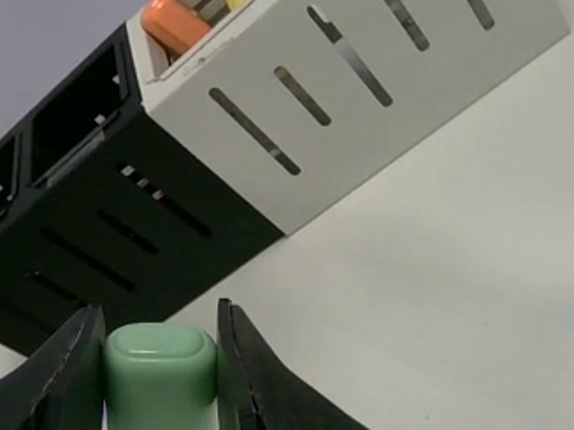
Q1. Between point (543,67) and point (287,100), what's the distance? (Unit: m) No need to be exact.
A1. 0.14

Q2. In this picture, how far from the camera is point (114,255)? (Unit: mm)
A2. 407

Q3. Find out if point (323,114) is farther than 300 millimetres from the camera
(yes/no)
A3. yes

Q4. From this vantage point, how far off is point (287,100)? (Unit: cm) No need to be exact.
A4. 37

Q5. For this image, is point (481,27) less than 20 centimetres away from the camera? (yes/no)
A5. no

